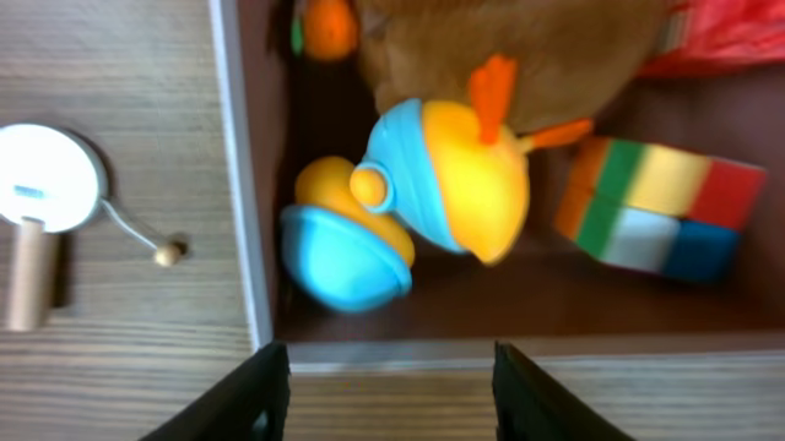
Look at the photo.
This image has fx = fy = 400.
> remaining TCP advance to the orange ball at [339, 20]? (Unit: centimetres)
9.3
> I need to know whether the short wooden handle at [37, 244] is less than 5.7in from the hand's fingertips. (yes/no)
no
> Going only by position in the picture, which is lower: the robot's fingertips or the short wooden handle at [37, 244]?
the robot's fingertips
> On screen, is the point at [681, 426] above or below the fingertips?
below
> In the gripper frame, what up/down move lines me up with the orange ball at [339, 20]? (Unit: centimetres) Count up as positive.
7.4
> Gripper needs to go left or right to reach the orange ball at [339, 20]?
left
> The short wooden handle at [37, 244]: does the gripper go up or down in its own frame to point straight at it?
down
